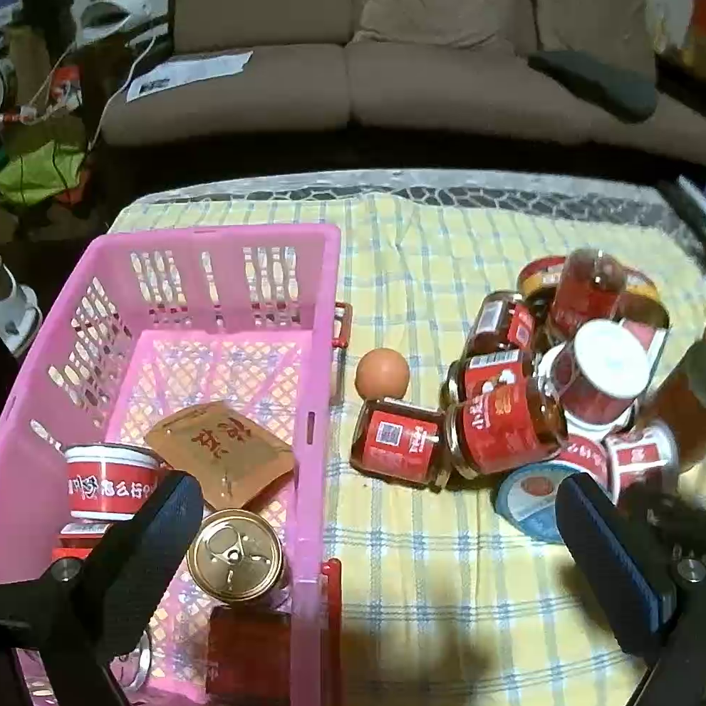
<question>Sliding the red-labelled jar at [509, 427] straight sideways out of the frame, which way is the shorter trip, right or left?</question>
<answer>right</answer>
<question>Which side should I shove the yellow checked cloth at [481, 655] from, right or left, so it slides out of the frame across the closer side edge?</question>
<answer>left</answer>
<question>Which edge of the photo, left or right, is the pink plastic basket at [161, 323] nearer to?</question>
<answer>left</answer>
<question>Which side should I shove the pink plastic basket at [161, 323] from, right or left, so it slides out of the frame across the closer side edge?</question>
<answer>right</answer>
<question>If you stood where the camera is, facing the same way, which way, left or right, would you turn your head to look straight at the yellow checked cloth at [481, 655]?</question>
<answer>right</answer>
